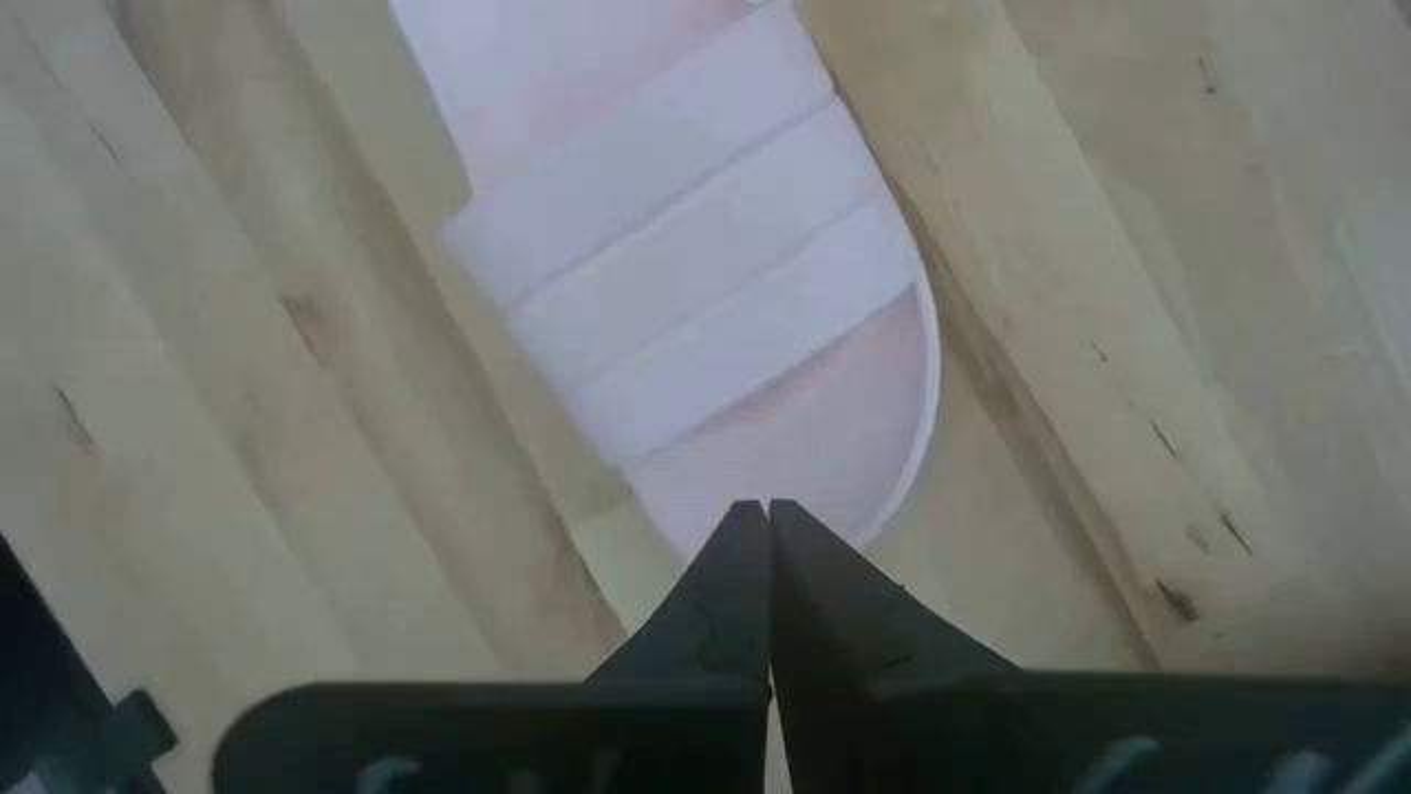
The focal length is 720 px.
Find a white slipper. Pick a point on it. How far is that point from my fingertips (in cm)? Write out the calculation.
Where the fingertips would meet: at (767, 523), depth ≈ 10.9 cm
White slipper: at (677, 234), depth ≈ 15.7 cm
Ahead = object depth - fingertip depth = 15.7 - 10.9 = 4.8 cm
Right of the fingertips ≈ -1.5 cm
Down from the fingertips ≈ -5.5 cm
Straight-line distance = √(ahead² + right² + down²) = √(4.8² + (-1.5)² + (-5.5)²) = 7.5 cm
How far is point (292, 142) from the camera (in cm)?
22.9
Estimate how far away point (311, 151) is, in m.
0.228
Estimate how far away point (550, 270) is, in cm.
15.9
